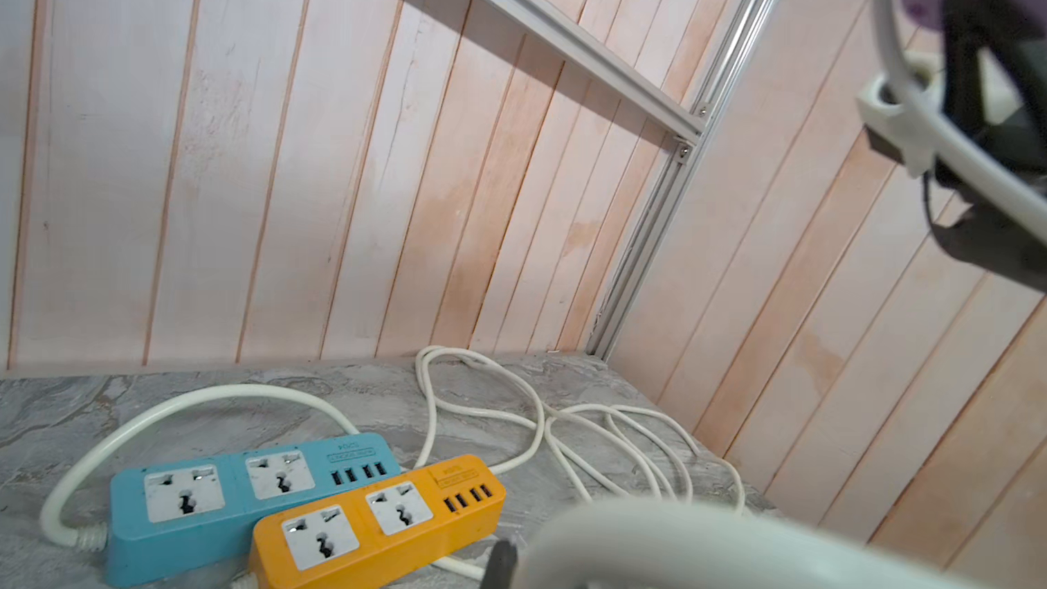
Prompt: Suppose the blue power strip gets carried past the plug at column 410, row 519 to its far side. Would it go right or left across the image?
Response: Right.

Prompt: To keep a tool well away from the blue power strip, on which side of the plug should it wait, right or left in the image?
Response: Right.

